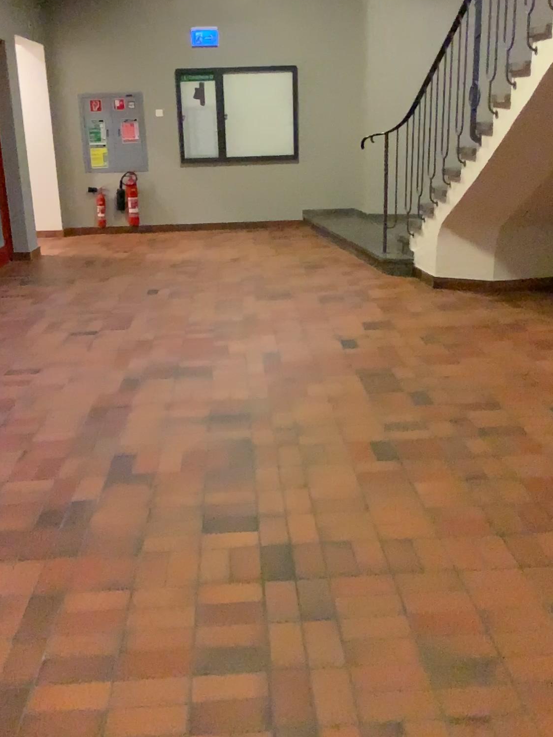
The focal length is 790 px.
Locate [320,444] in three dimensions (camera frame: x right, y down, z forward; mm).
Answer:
(191, 333, 3499)

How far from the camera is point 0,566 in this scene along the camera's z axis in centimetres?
261

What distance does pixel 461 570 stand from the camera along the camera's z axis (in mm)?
2513

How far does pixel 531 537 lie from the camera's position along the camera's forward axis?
8.84ft

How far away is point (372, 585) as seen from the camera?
2.45 metres

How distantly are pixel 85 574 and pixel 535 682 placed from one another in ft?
4.47

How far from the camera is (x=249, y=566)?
8.45ft

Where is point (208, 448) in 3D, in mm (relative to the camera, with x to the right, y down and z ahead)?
(-297, 348, 3487)

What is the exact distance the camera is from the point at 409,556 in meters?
2.61

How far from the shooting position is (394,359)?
463cm

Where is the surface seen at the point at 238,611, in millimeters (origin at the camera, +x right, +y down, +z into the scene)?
(-111, 707, 2351)

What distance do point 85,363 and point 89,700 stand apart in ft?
9.62

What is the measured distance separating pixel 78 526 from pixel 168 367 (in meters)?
1.88

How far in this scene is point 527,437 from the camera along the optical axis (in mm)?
3488

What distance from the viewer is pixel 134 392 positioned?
13.8 ft

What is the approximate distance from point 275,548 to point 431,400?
1.57m
